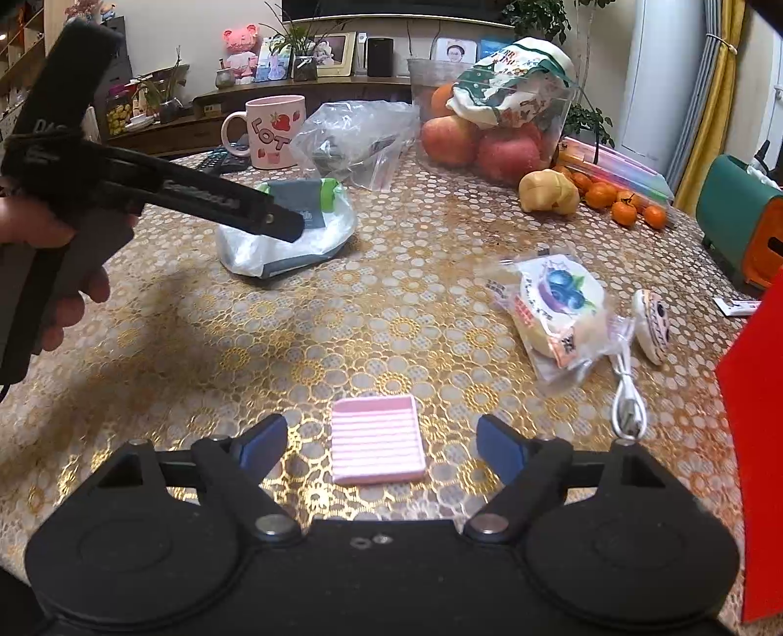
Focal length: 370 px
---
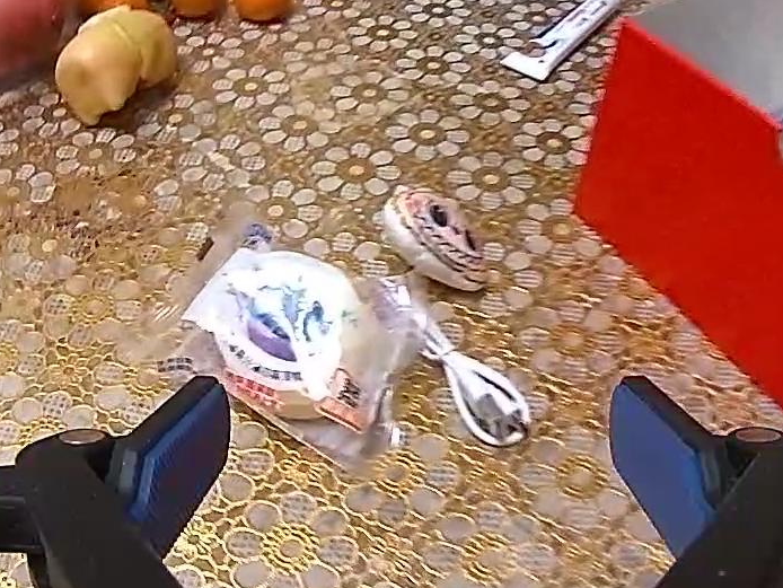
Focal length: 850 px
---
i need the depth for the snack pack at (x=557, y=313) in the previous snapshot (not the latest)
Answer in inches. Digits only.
7.5
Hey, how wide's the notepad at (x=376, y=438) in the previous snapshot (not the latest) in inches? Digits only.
1.7
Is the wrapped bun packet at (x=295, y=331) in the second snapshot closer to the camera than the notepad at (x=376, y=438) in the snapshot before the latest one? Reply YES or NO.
NO
